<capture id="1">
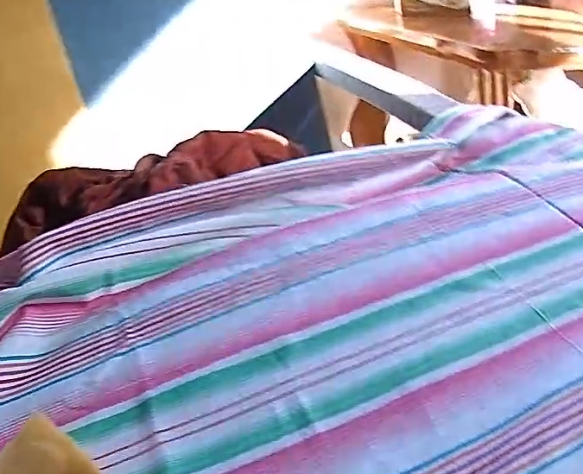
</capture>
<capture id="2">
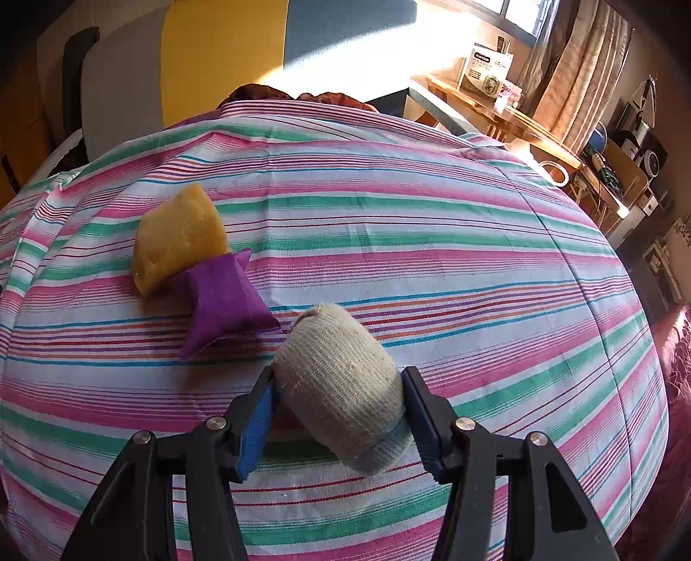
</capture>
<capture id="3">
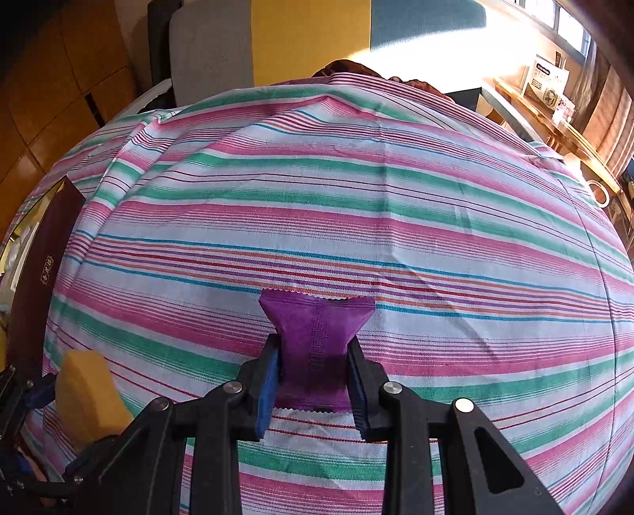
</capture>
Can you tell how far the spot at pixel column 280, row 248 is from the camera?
approx. 16.5 cm
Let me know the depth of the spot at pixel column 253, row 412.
approx. 7.1 cm
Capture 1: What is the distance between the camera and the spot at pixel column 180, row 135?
approx. 87.0 cm
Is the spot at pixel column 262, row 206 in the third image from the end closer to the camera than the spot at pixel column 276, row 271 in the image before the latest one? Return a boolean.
false
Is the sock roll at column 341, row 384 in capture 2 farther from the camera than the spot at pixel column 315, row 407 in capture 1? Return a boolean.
false
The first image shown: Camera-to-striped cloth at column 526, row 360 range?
approx. 26.5 cm
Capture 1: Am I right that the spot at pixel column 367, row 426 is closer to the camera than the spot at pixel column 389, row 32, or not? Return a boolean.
true
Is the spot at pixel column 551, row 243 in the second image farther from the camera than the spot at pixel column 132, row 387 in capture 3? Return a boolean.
true
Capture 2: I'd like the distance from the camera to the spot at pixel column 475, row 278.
approx. 19.3 cm
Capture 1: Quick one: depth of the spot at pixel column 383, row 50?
approx. 114.0 cm
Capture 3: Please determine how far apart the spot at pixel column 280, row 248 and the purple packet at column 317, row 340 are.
approx. 8.0 cm
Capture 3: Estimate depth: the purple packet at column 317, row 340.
approx. 10.6 cm
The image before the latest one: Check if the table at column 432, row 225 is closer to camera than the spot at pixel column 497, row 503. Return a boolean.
false
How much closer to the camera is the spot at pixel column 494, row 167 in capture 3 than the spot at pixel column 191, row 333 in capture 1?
11.0 cm
